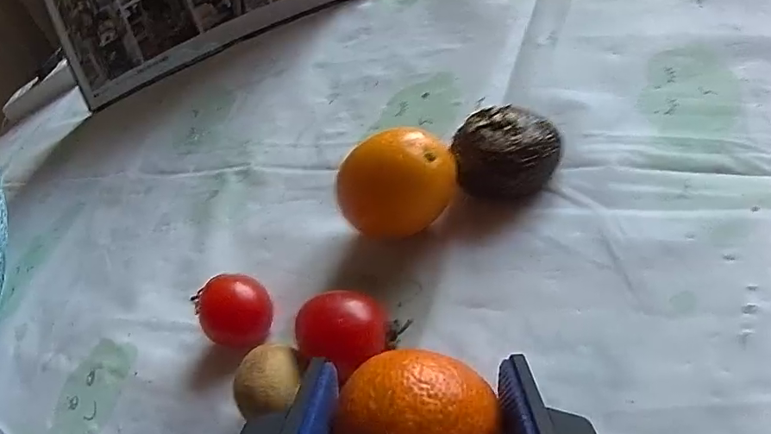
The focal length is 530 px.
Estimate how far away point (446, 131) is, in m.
0.223
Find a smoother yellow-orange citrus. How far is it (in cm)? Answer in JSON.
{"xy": [395, 182], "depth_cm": 16.8}
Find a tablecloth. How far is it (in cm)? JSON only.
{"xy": [768, 202], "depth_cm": 14.8}
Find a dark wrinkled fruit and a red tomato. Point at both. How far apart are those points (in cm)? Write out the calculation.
Dark wrinkled fruit: pixel (507, 163), depth ≈ 17.7 cm
Red tomato: pixel (341, 331), depth ≈ 14.5 cm
Difference in the image plane ≈ 7.2 cm
Depth difference = 17.7 − 14.5 = 3.2 cm
Straight-line distance = √(difference in the image plane² + depth difference²) = √(7.2² + 3.2²) = 7.9 cm
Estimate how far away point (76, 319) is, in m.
0.227
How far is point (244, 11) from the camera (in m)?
0.372
